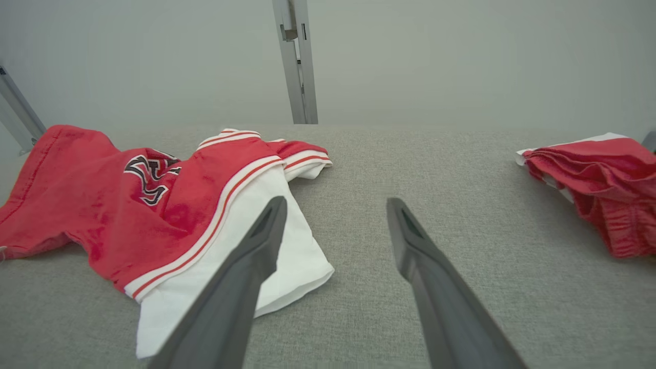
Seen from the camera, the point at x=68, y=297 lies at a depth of 19.6 centimeters.
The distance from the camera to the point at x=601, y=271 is 18.2 centimeters.
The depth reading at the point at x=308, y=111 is 73.3 centimeters.
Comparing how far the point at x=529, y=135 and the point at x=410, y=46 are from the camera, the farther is the point at x=410, y=46.
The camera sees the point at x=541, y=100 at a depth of 63.4 centimeters.
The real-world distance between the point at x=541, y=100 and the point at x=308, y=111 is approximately 61.7 centimeters.
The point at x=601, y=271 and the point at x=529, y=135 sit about 25.1 centimeters from each other.
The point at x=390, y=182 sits 27.5 centimeters from the camera.
